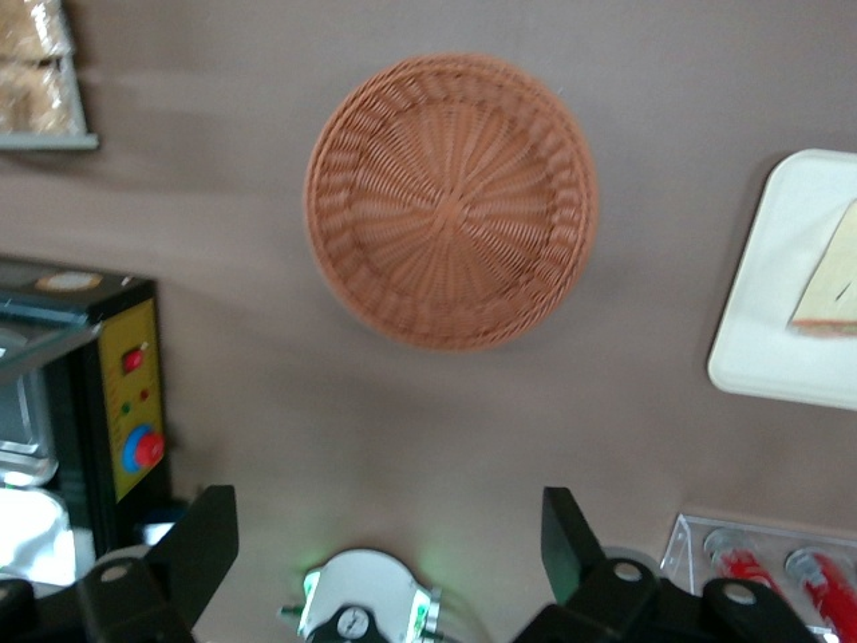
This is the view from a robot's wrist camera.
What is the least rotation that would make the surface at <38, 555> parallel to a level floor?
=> 2 deg
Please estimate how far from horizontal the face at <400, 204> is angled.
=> 0 deg
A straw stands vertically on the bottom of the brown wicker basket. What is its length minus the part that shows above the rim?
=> 5 centimeters
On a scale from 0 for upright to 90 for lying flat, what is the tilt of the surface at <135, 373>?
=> 1 deg
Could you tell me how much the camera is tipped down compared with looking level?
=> 70 deg
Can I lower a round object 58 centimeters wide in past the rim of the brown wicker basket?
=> nope
